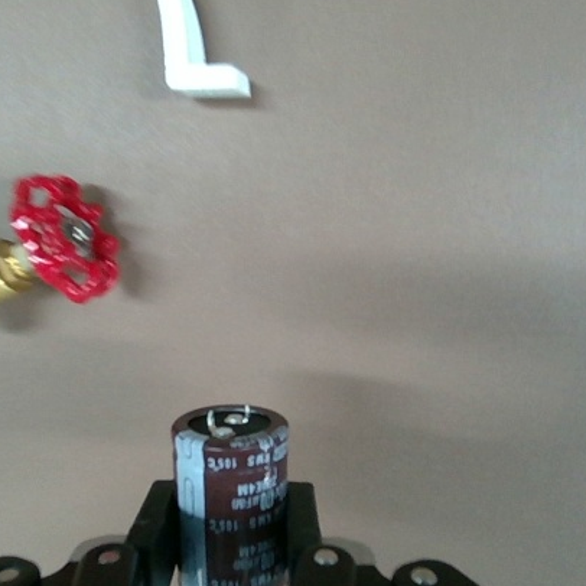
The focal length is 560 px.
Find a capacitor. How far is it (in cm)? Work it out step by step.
Location: (230, 446)
Edges: (179, 509), (285, 509)
Size in pixels = 285 - 179 = 106 px
Actual size ≈ 2.7 cm
Distance from the camera = focal length × actual size / size in pixels = 560 × 2.7 / 106 = 14.3 cm
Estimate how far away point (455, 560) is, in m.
0.26
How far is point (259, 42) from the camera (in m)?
0.22
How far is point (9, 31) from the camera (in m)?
0.22
